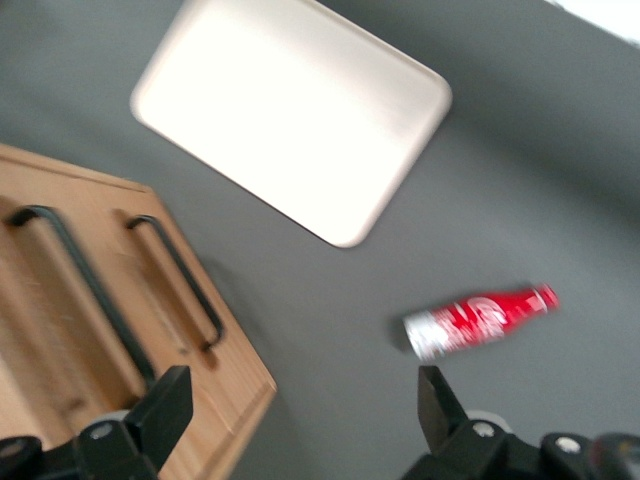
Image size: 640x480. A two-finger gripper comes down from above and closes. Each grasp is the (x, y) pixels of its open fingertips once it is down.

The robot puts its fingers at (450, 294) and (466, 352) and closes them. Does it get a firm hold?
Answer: Yes

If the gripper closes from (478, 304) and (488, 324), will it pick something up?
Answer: No

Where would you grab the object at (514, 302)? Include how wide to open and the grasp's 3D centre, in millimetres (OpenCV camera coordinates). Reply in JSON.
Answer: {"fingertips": [[463, 293], [481, 343]], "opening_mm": 71, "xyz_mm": [199, 105, 517]}

